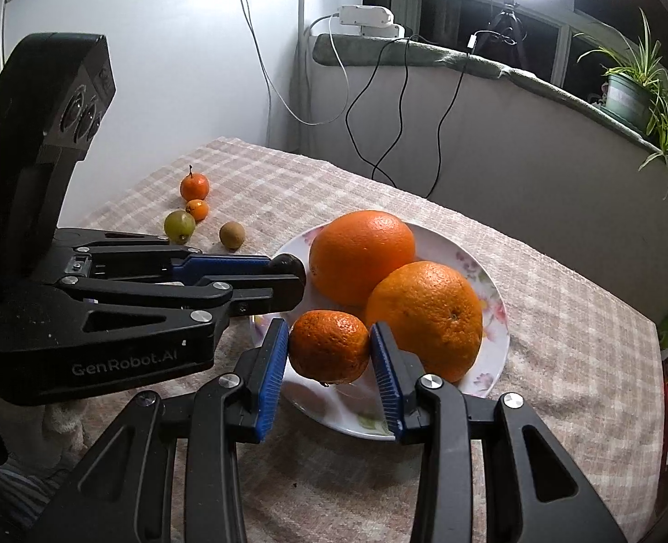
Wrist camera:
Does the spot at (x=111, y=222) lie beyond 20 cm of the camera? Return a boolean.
true
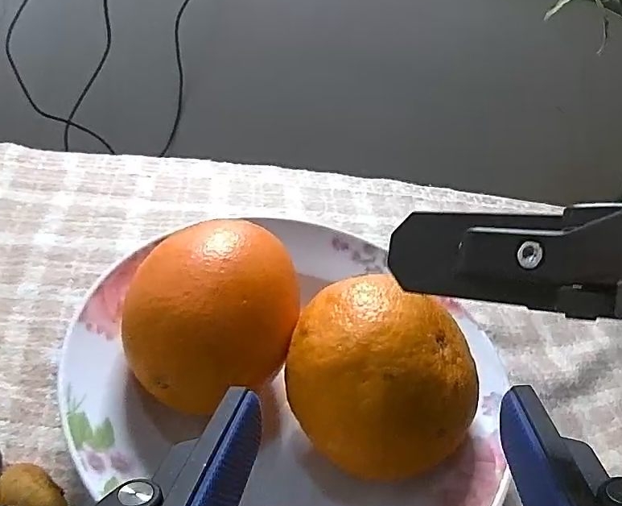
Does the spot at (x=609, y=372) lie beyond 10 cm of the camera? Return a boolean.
true
